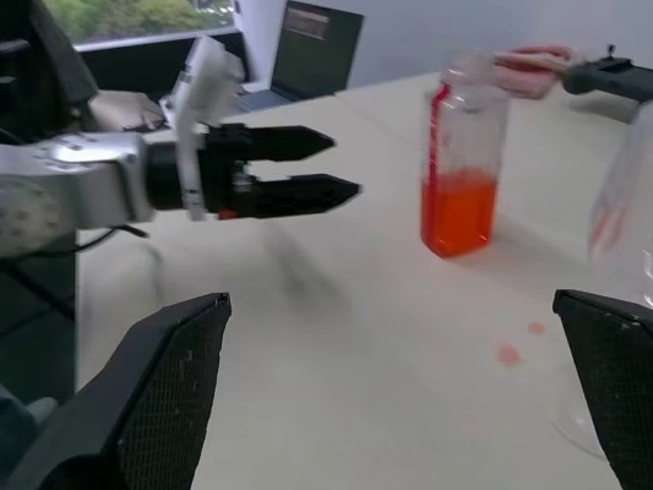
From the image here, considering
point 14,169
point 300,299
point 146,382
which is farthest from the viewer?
point 300,299

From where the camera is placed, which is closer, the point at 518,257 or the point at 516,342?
the point at 516,342

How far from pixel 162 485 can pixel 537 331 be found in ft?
1.070

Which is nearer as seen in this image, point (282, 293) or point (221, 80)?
point (221, 80)

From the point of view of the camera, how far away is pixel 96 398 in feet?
0.206

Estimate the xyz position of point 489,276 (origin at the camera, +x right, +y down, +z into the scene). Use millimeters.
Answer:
(136, 26, 395)

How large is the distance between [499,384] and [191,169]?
24.8cm

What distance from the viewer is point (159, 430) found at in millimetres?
67

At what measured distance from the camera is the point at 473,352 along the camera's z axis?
0.328m

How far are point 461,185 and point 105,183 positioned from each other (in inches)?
10.37

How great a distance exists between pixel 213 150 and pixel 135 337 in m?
0.276

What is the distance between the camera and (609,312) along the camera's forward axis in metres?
0.082

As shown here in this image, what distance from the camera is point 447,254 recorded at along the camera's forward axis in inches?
16.44

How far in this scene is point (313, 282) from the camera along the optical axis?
40.3cm

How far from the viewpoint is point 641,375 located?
0.235 feet

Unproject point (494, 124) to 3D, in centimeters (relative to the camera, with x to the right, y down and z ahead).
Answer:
(12.8, -9.2, 36.2)

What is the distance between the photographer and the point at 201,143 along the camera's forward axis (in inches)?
13.19

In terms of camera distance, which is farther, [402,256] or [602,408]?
[402,256]

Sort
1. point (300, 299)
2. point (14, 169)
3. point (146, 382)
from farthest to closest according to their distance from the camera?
1. point (300, 299)
2. point (14, 169)
3. point (146, 382)

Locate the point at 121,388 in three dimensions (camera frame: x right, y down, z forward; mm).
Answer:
(-27, 19, 64)

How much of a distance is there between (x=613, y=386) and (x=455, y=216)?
33.1 centimetres

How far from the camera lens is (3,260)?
0.329m

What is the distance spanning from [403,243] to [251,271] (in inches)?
5.51
